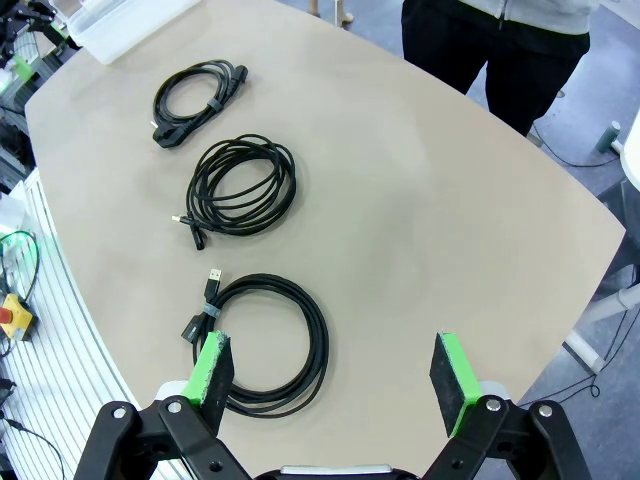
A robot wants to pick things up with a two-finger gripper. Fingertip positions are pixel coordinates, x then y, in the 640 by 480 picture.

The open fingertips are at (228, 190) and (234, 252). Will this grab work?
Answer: Yes

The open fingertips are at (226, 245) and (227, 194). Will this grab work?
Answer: Yes

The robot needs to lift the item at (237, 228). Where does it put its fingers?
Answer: [[218, 194], [248, 244]]

